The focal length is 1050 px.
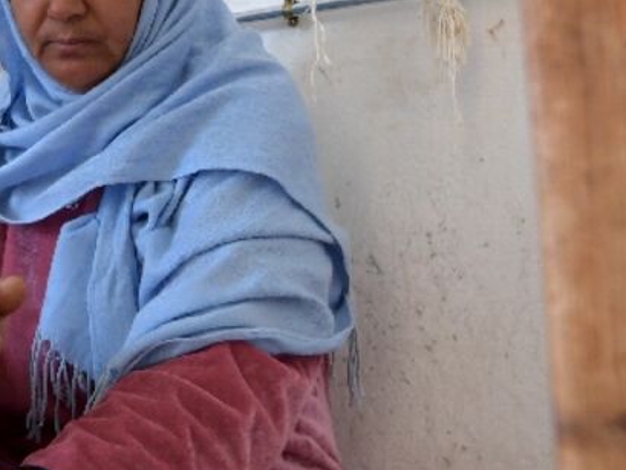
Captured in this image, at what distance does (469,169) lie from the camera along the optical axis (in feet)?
5.28

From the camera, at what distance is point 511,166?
5.20 feet

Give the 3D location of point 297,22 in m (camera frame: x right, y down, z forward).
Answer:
(-0.03, -0.34, 1.72)

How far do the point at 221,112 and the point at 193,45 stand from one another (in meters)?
0.13

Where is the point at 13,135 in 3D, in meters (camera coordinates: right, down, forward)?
(-0.37, -0.12, 1.26)

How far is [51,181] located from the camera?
48.8 inches

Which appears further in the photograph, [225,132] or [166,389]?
[225,132]

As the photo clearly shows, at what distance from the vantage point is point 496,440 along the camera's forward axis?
161 centimetres

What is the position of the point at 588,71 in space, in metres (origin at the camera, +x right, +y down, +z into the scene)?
(0.09, -0.06, 0.38)

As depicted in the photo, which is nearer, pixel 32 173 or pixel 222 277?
pixel 222 277

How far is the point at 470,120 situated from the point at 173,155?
596 mm

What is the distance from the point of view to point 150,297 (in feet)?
3.60

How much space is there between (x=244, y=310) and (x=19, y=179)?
39 cm

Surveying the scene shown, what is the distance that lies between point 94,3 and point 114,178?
0.22 metres

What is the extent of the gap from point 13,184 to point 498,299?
2.36 ft

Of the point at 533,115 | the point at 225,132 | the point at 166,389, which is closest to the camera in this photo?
the point at 533,115

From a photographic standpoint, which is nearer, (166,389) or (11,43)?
(166,389)

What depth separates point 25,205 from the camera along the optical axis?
125 cm

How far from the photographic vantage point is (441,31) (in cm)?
156

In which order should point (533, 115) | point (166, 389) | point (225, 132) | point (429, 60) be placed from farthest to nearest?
point (429, 60), point (225, 132), point (166, 389), point (533, 115)

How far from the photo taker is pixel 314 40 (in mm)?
1733

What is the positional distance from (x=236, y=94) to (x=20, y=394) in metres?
0.42

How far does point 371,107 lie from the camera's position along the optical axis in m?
1.68
